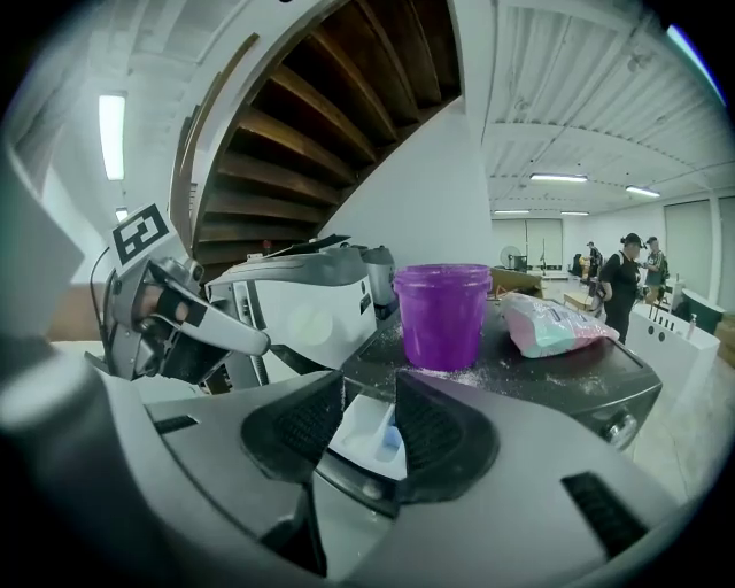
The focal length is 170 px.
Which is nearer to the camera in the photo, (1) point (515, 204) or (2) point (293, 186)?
(2) point (293, 186)

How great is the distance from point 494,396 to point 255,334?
18.0cm

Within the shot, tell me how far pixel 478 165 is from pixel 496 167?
2202 millimetres

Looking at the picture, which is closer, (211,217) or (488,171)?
(211,217)

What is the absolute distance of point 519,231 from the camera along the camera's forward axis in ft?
13.82

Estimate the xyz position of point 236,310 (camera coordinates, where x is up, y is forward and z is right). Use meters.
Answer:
(-0.078, 0.519, -0.461)

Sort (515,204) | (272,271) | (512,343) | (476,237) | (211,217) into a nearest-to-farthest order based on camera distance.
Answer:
1. (512,343)
2. (272,271)
3. (211,217)
4. (476,237)
5. (515,204)

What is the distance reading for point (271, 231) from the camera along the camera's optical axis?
58.89 inches

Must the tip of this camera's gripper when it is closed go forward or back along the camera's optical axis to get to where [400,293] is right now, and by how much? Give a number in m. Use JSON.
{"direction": "forward", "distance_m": 0.183}

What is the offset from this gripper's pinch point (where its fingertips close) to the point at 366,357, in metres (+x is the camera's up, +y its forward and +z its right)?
(-0.084, 0.222, 0.004)

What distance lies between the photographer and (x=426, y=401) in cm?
7.2

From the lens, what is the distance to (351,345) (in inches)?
22.62

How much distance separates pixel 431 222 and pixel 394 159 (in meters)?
0.69

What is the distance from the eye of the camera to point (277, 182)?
104.3 centimetres

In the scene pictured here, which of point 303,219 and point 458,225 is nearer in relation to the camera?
point 458,225

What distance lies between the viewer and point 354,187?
5.270ft

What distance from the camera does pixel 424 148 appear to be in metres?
1.28

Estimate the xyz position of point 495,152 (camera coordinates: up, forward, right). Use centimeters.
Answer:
(214.5, 194.0, 200.0)

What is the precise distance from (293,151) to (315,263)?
94.2 cm

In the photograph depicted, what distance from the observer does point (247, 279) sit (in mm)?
497

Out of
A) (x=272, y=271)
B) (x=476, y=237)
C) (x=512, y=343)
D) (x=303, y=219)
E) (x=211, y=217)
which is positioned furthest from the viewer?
(x=303, y=219)

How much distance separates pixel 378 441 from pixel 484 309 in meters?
0.26

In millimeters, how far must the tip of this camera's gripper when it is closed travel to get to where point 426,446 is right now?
60

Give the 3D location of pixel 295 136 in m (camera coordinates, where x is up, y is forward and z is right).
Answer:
(0.982, 0.857, -0.467)

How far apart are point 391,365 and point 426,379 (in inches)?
8.88

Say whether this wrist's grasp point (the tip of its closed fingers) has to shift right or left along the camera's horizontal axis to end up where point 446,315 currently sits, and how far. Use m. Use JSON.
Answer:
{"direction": "right", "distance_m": 0.119}

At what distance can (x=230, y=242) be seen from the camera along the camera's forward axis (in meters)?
1.26
